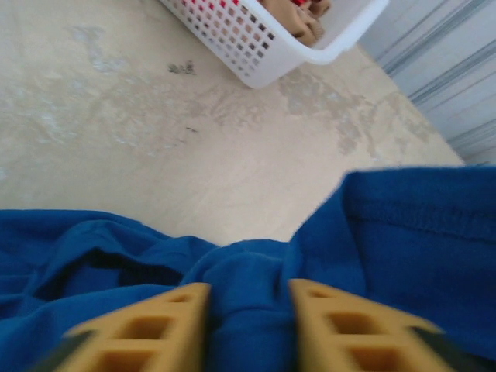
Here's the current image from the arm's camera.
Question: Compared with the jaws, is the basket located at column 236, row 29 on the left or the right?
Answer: left

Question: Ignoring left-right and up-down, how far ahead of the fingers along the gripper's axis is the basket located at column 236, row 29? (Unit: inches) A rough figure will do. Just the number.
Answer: 10

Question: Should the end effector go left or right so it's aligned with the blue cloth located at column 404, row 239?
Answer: right

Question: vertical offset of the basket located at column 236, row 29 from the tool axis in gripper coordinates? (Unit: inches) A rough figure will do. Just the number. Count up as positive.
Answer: 3

